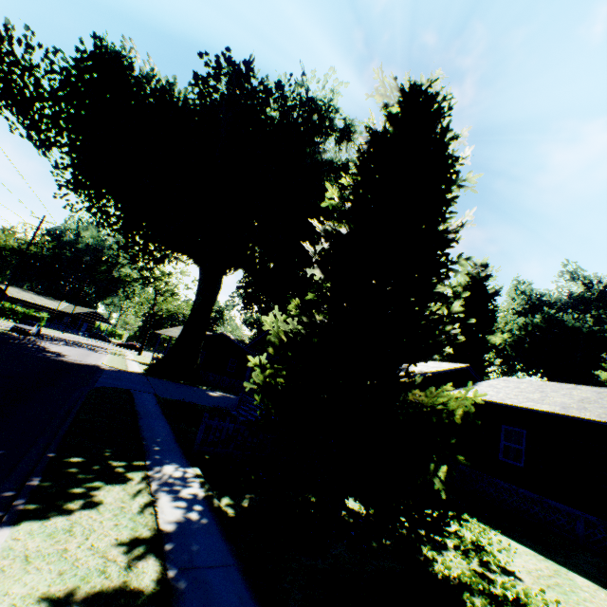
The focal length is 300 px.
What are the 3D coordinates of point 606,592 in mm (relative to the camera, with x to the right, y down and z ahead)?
(7683, 7323, 7695)

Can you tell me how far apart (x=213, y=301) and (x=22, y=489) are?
29.9 m

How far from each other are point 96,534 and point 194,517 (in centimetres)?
171

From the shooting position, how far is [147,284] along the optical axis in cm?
5512

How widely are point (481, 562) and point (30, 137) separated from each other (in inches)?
1373

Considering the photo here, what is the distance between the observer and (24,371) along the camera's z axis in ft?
49.5

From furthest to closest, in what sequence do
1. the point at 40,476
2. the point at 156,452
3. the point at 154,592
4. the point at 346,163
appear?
the point at 346,163
the point at 156,452
the point at 40,476
the point at 154,592

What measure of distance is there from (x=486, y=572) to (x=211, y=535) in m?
6.42

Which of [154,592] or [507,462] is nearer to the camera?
[154,592]

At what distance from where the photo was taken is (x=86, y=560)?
3.99 metres

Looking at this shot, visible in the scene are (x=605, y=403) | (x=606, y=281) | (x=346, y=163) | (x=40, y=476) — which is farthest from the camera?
(x=606, y=281)

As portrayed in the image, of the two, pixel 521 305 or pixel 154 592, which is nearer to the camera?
pixel 154 592

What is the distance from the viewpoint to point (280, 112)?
23.0 metres

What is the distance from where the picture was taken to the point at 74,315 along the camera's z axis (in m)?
75.3

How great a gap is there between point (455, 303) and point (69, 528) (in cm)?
813

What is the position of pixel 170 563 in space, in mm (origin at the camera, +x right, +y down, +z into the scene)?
(-1911, 3733, 4352)

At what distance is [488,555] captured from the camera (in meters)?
7.91

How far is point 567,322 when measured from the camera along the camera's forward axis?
43.5 m

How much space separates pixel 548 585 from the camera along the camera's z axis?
283 inches

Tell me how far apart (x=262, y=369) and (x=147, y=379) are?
20.4 m

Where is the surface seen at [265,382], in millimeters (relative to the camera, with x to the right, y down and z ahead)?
(-1052, 2169, 8312)

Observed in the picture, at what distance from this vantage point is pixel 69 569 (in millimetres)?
3770

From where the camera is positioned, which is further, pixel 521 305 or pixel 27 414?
pixel 521 305
